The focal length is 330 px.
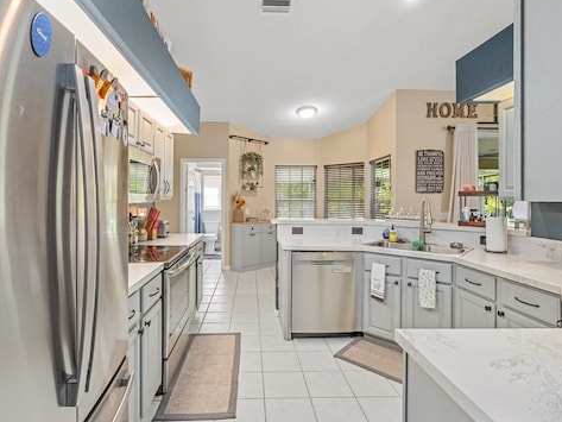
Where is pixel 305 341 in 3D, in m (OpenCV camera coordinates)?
(0.22, 1.22, 3.11)

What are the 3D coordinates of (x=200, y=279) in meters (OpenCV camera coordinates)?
(-0.90, 0.76, 3.59)

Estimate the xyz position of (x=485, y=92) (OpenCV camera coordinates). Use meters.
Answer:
(1.31, -0.77, 2.15)

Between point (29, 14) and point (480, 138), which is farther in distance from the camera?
point (480, 138)

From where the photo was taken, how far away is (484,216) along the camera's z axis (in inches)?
129

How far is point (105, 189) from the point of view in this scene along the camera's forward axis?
110 centimetres

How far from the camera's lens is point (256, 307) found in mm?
4079

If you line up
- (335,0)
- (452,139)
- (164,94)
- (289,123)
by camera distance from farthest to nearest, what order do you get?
1. (289,123)
2. (452,139)
3. (335,0)
4. (164,94)

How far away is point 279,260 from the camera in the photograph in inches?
142

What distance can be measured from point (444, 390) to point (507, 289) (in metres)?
1.56

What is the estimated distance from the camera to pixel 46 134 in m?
0.75

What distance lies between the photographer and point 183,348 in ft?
9.05

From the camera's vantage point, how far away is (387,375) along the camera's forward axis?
8.34ft

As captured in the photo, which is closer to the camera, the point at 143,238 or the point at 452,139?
the point at 143,238

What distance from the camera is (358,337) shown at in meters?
3.21

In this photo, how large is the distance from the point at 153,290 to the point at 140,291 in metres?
0.24

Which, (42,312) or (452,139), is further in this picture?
(452,139)

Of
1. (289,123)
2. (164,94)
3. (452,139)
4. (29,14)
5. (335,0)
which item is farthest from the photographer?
(289,123)

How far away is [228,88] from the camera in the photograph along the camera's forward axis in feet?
15.3

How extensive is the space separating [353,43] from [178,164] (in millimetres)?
3621

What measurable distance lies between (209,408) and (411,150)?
4.07 metres

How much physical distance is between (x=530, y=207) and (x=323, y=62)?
2656 millimetres

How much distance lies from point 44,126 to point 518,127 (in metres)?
1.11
